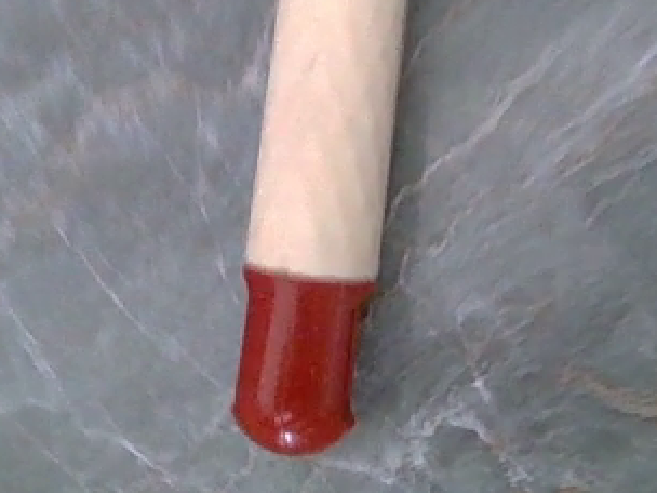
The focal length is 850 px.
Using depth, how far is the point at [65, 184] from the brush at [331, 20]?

0.074 m

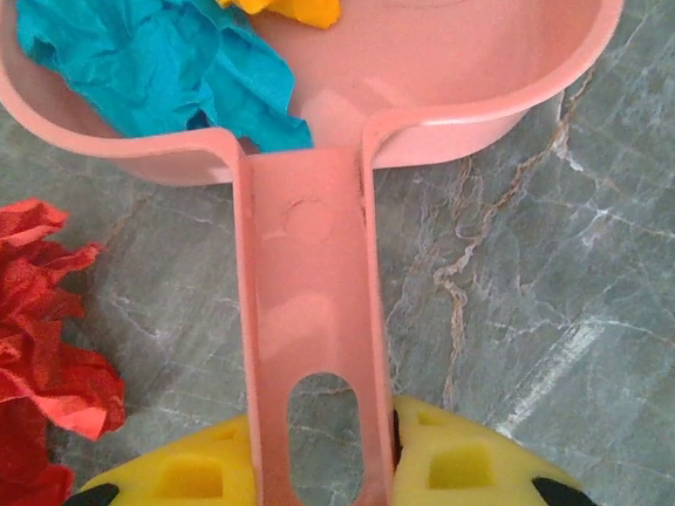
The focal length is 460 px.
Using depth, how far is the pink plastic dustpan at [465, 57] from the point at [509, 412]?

0.094 m

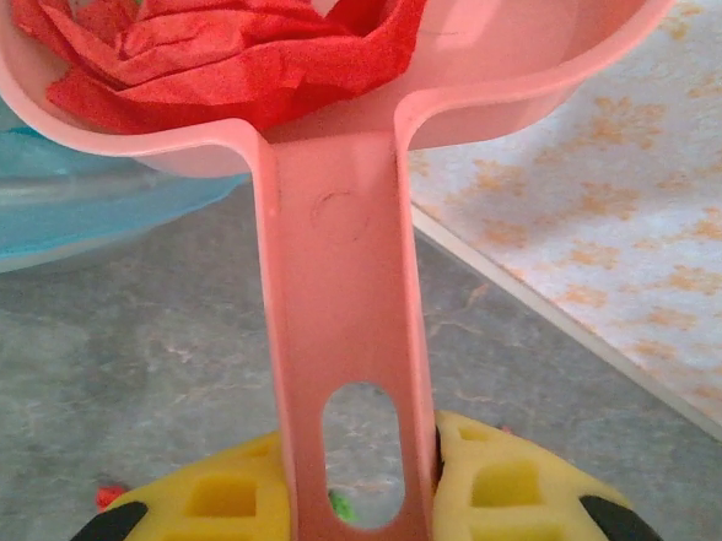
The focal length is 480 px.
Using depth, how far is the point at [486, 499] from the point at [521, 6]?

0.105 m

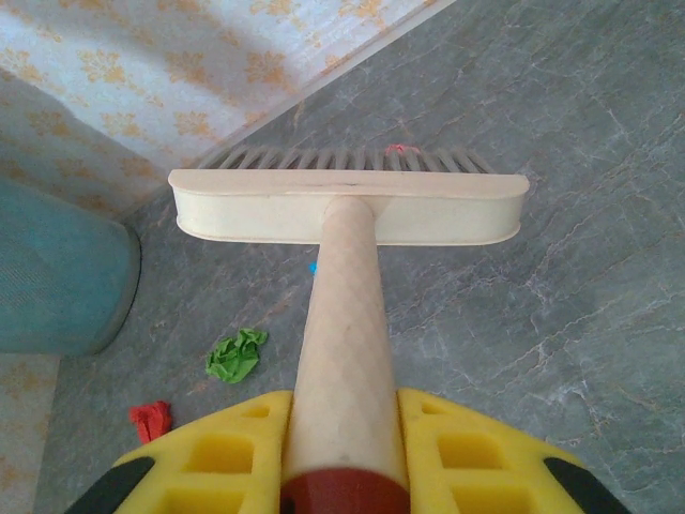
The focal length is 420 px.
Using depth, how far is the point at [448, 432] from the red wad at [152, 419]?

0.479 m

